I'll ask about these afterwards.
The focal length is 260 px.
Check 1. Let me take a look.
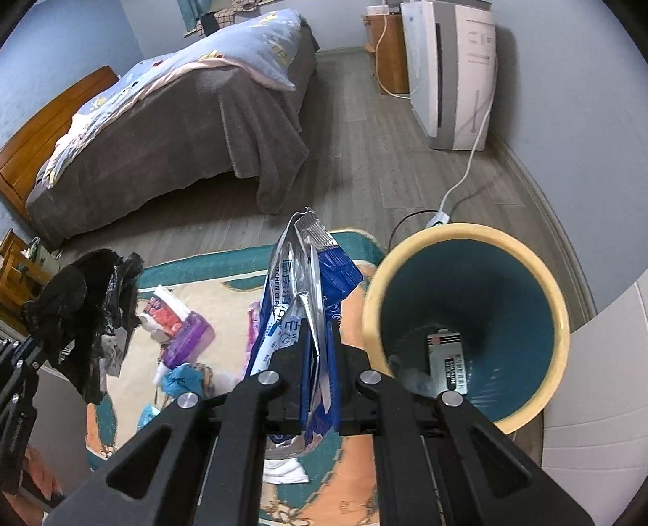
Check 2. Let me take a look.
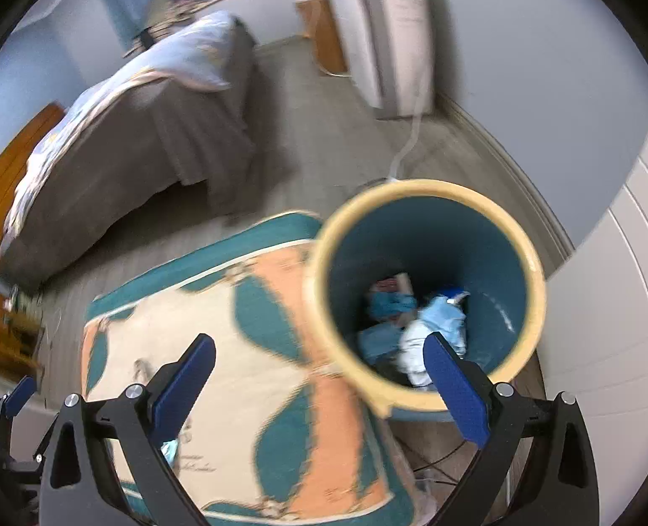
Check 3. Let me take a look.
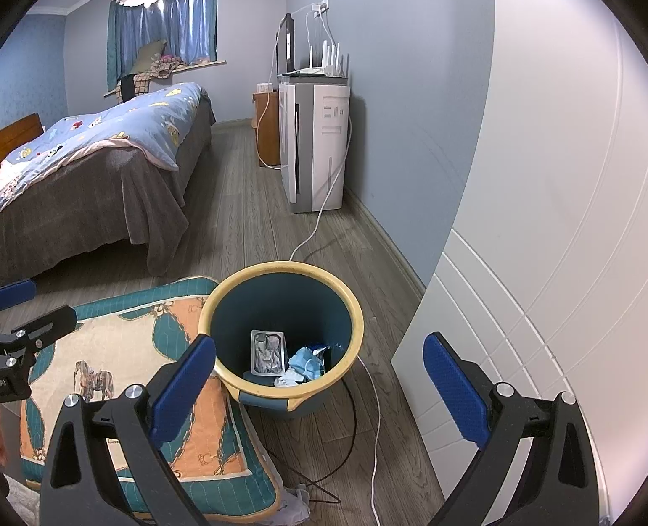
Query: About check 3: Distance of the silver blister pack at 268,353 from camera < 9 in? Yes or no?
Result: no
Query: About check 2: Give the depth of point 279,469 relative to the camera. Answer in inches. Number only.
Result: 7.7
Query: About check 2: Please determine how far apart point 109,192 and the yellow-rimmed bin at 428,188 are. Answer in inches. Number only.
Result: 36.9
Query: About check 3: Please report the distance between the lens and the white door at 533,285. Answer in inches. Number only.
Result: 8.4
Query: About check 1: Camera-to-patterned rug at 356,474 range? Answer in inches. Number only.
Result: 7.6
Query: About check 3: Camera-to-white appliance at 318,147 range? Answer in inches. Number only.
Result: 38.0
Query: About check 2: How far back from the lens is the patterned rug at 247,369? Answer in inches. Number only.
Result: 10.4
